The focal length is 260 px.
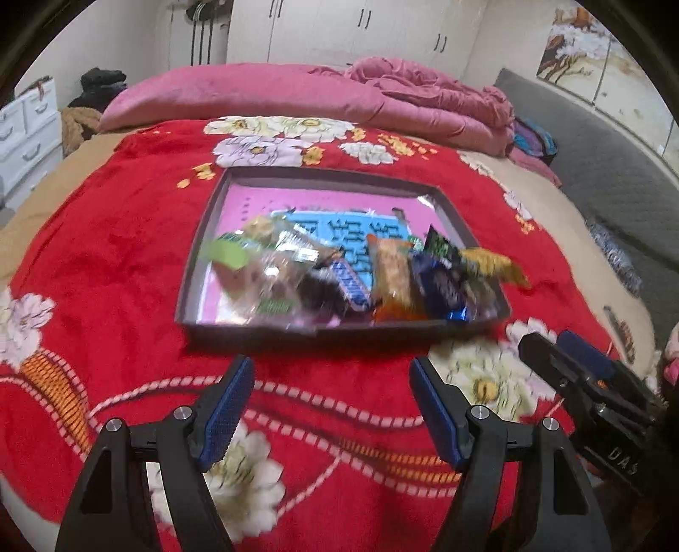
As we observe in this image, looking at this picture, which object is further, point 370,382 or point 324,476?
point 370,382

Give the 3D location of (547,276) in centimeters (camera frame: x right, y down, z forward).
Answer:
(34.8, -2.4, 32.3)

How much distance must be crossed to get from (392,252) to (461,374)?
0.433 feet

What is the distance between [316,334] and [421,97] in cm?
76.7

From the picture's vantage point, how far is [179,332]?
18.1 centimetres

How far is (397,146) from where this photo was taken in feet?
1.54

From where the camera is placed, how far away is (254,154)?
357 mm

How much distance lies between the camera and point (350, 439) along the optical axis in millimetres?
160

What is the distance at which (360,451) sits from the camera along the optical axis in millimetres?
155

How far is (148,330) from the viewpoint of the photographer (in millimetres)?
173

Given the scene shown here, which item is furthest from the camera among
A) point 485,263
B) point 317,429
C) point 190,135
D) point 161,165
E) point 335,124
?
point 335,124

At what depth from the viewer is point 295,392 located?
17.5 cm

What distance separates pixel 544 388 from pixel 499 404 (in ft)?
0.24

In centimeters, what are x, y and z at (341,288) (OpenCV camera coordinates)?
(0.6, -0.2, 21.6)

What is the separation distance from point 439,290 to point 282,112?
54.7 cm

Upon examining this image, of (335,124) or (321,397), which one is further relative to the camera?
(335,124)

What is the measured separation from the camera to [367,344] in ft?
0.69
